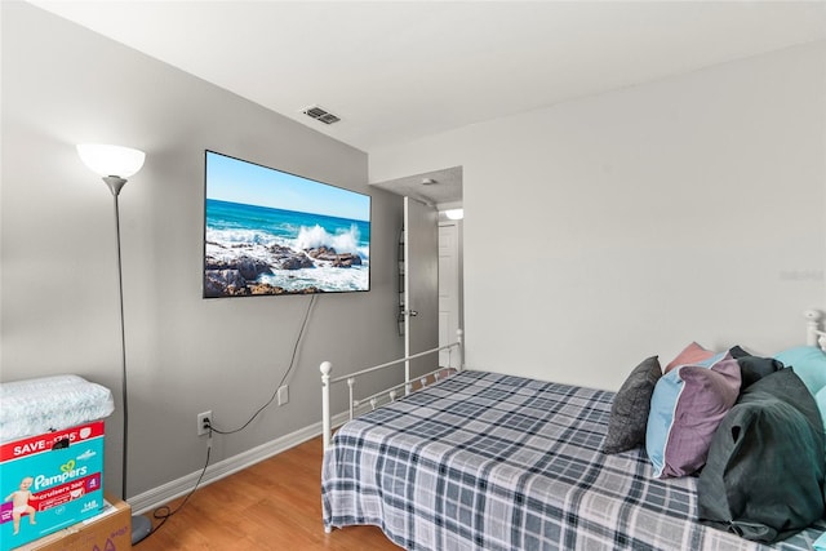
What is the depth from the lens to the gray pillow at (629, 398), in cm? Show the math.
Edge pixels: (647, 357), (621, 452)
Real size parallel to the image plane ≈ 40.0 cm
Apparent size = √((647 - 621)² + (452 - 357)²) = 98 px
Focal length ≈ 380 px
Distance from the camera = focal length · real size / apparent size = 380 · 40.0 / 98 = 155.1 cm
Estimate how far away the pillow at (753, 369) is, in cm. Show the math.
Edge pixels: (740, 392), (784, 366)
Real size parallel to the image plane ≈ 20.7 cm
Apparent size = √((784 - 740)² + (392 - 366)²) = 51 px
Distance from the camera = focal length · real size / apparent size = 380 · 20.7 / 51 = 154.2 cm
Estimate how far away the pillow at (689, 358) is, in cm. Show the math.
Edge pixels: (664, 371), (713, 352)
Real size parallel to the image plane ≈ 26.9 cm
Apparent size = √((713 - 664)² + (371 - 352)²) = 53 px
Distance from the camera = focal length · real size / apparent size = 380 · 26.9 / 53 = 192.9 cm
